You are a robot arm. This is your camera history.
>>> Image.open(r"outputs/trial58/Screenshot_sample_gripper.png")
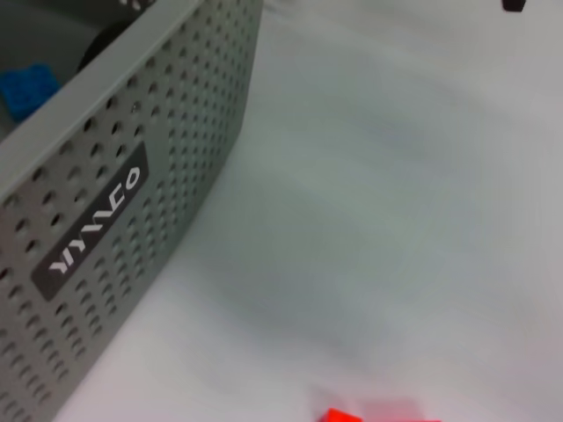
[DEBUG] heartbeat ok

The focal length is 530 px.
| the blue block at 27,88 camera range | 12.5 inches. |
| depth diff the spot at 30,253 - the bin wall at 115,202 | -1.4 inches. |
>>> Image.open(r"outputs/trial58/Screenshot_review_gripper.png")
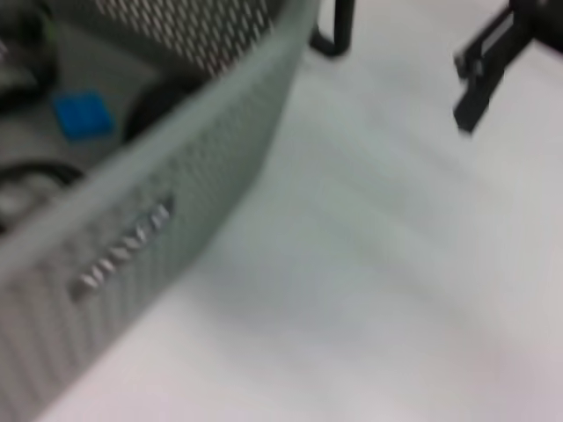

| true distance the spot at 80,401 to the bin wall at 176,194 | 4.8 inches. |
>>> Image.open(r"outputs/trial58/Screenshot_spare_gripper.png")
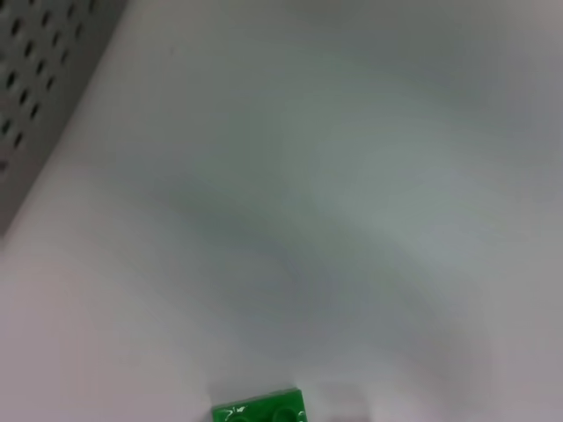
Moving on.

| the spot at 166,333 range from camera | 7.6 inches. |
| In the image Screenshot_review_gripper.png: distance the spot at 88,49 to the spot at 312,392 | 11.5 inches. |
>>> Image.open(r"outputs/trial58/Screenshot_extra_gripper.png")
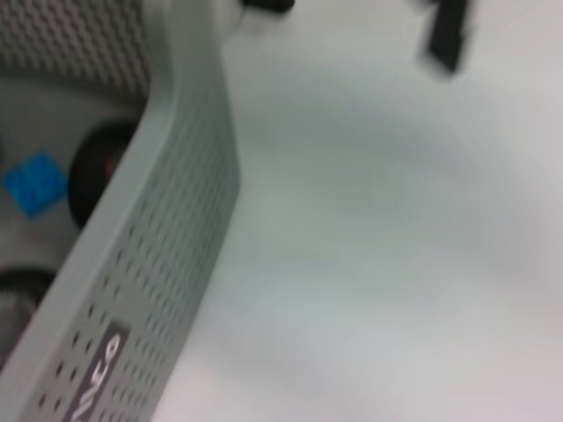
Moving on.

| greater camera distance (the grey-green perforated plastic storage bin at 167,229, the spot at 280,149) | The spot at 280,149. |
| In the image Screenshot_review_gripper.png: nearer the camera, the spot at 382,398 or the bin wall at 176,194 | The bin wall at 176,194. |
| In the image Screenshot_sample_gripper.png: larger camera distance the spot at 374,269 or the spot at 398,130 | The spot at 398,130. |
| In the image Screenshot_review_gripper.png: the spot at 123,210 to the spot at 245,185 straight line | 6.0 inches. |
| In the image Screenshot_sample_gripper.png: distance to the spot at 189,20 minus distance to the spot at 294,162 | -6.3 inches. |
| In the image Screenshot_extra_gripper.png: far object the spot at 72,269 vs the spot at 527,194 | The spot at 527,194. |
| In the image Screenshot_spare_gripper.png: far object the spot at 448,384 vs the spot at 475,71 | The spot at 475,71. |
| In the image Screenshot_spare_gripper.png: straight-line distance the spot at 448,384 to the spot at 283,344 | 2.5 inches. |
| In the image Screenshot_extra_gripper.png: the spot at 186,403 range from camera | 11.2 inches. |
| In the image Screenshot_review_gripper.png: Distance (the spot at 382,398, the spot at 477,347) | 3.0 inches. |
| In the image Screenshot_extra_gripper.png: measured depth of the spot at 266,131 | 14.1 inches. |
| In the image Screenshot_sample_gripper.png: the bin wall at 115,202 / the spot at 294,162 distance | 6.8 inches. |
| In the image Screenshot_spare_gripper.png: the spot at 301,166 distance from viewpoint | 8.4 inches. |
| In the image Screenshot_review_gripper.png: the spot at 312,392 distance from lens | 11.7 inches. |
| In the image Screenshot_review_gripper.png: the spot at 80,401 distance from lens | 10.6 inches. |
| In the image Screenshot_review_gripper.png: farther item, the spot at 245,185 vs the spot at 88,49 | The spot at 88,49. |
